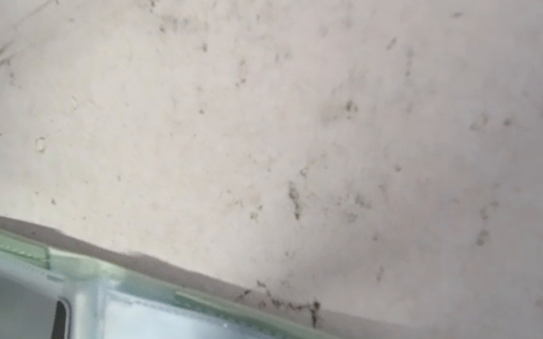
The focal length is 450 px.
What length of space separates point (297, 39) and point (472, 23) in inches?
1.36

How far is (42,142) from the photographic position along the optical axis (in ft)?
0.418

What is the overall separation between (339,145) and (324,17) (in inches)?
1.02

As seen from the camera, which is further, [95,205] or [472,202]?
[95,205]

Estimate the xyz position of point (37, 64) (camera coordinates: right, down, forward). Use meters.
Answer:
(-0.068, -0.028, 0.126)

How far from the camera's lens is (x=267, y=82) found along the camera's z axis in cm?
10.6

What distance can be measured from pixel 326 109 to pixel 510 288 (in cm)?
5.0

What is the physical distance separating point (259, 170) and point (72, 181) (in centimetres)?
5.7

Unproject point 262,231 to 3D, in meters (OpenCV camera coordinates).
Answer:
(-0.003, 0.014, 0.108)

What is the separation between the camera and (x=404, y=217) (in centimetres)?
9.9

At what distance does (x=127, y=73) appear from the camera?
0.117 metres

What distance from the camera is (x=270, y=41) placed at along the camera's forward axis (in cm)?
10.5

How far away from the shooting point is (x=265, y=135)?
0.107 metres

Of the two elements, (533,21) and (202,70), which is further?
(202,70)

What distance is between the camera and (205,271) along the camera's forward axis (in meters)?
0.114

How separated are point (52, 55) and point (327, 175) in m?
0.083

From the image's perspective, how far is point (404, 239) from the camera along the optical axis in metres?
0.099

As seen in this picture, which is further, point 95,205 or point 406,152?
point 95,205

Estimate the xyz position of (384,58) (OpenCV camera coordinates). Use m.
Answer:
(0.023, -0.021, 0.098)

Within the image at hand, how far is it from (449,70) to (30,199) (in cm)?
11.7

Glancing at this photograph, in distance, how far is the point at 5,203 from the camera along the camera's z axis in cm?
13.4
